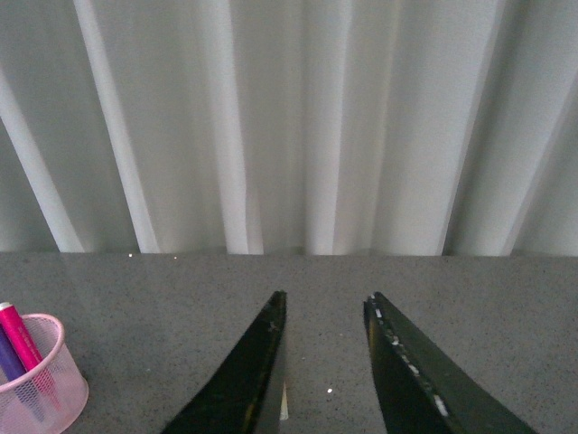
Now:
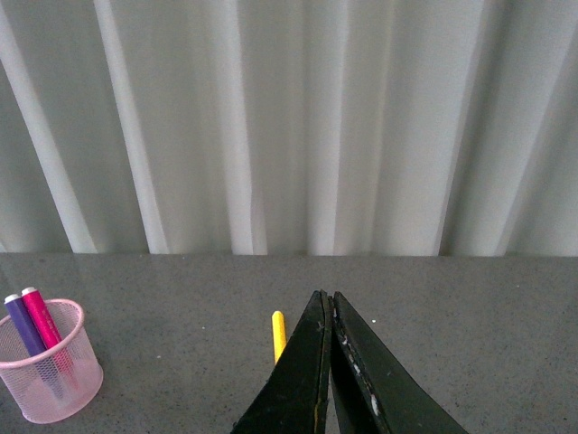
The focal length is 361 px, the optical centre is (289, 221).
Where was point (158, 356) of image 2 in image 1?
[147, 369]
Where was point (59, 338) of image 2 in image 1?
[38, 357]
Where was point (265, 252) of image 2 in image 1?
[260, 252]
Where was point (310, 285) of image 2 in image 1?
[308, 288]
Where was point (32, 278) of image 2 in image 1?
[15, 280]
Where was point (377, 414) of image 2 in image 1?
on the gripper
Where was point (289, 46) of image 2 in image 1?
[286, 33]
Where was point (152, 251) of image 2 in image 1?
[142, 250]
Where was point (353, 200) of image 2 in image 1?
[354, 198]
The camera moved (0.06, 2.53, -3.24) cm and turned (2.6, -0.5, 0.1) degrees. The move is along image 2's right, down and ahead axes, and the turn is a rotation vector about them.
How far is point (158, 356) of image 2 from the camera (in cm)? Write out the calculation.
Match in image 1: (147, 369)
Lens distortion: small
Corrected for the turn = (147, 369) rotated by (-2.6, 0.5, -0.1) degrees = (148, 388)
Disparity in y = 388 - 356 = 32 px
Pixels from centre = 388 - 221 = 167 px
Depth = (focal length * move down - pixels from centre * move ahead) / disparity = (361 * 2.53 - 167 * (-3.24)) / 32 = (913.33 - (-541.08)) / 32 = 1454.41 / 32 = 45.5 cm
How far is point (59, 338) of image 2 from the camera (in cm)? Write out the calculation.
Match in image 1: (38, 357)
Lens distortion: small
Corrected for the turn = (38, 357) rotated by (-2.6, 0.5, -0.1) degrees = (38, 376)
Disparity in y = 376 - 338 = 38 px
Pixels from centre = 376 - 221 = 155 px
Depth = (focal length * move down - pixels from centre * move ahead) / disparity = (361 * 2.53 - 155 * (-3.24)) / 38 = (913.33 - (-502.2)) / 38 = 1415.53 / 38 = 37.3 cm
